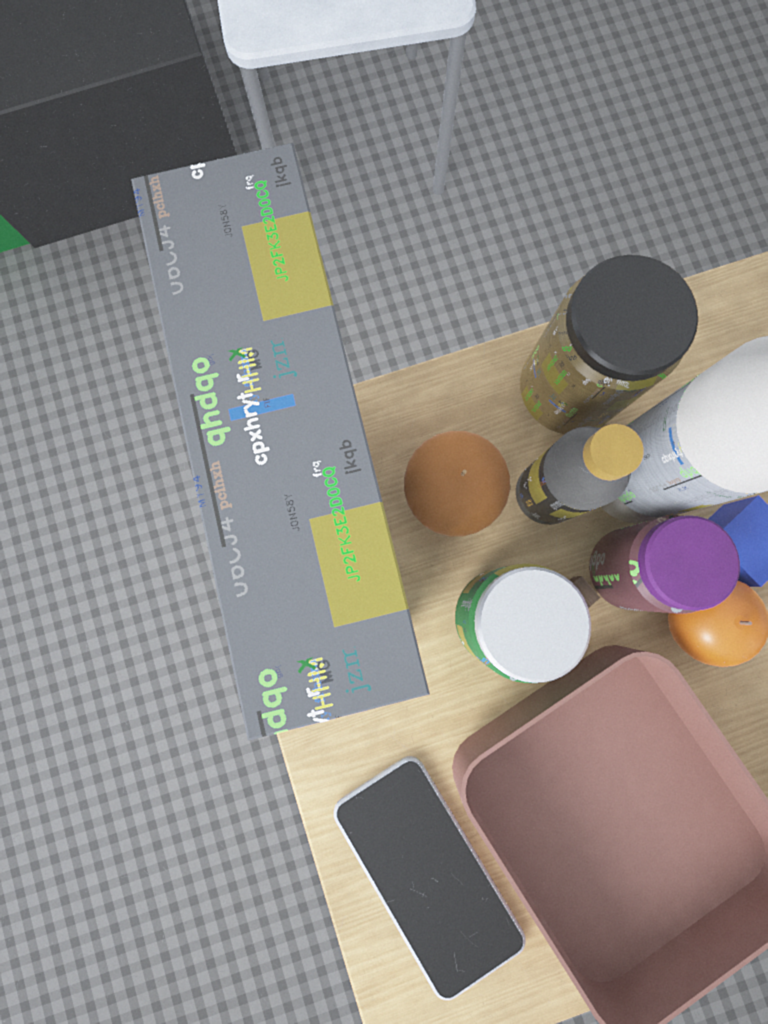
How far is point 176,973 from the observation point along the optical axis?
4.152 feet

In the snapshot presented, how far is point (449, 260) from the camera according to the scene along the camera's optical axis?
147.3 cm

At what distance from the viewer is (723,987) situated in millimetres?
1259

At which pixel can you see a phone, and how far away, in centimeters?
(429,877), 44.2 centimeters

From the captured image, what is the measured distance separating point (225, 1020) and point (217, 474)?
59.99 inches

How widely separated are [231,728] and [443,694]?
1001 mm

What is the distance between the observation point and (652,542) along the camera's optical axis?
1.238ft

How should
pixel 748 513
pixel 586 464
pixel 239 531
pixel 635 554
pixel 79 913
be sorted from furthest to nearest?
pixel 79 913 → pixel 748 513 → pixel 635 554 → pixel 586 464 → pixel 239 531

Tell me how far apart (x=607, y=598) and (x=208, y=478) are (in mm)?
357

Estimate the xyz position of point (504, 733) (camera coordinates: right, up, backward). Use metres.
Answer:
(0.083, -0.153, -0.420)

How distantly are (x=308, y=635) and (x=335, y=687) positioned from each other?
18mm

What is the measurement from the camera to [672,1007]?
1.282 ft

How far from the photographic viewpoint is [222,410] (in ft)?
0.657

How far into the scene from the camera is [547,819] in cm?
45.2

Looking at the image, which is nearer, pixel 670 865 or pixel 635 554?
pixel 635 554

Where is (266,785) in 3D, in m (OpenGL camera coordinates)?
(-0.255, -0.593, -1.314)

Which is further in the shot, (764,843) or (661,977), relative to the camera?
(764,843)

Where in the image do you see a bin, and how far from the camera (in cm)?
[625, 833], 45.1 cm

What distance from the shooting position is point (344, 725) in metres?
0.464
